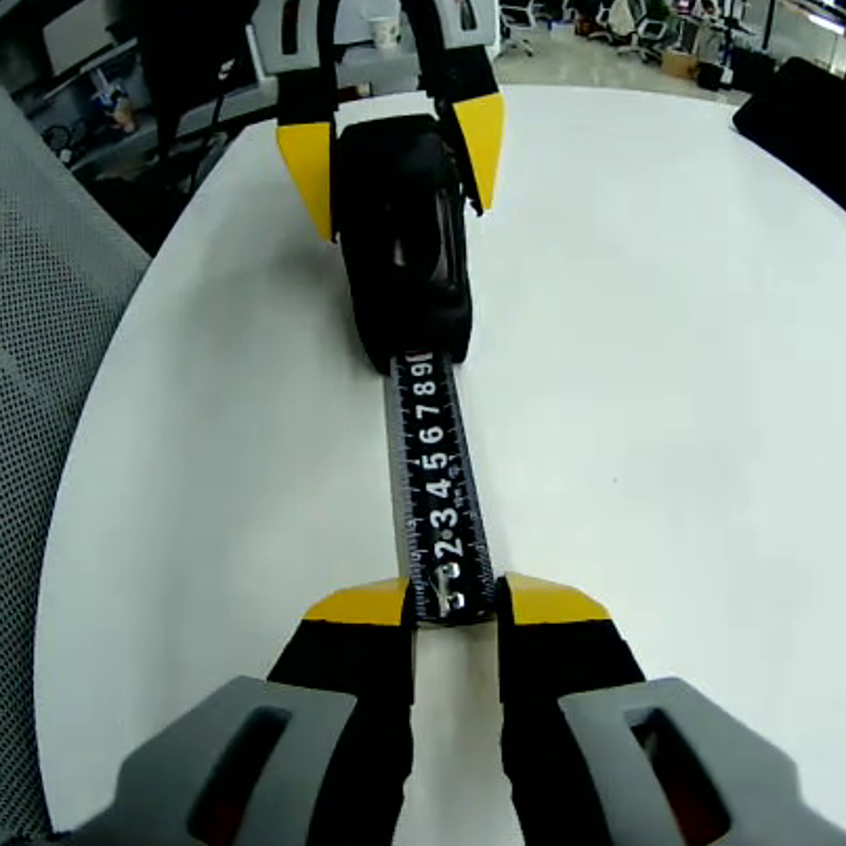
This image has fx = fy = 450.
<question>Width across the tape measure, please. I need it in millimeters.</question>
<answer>24 mm.</answer>
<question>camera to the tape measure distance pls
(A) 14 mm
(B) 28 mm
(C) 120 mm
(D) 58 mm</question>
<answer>(C)</answer>
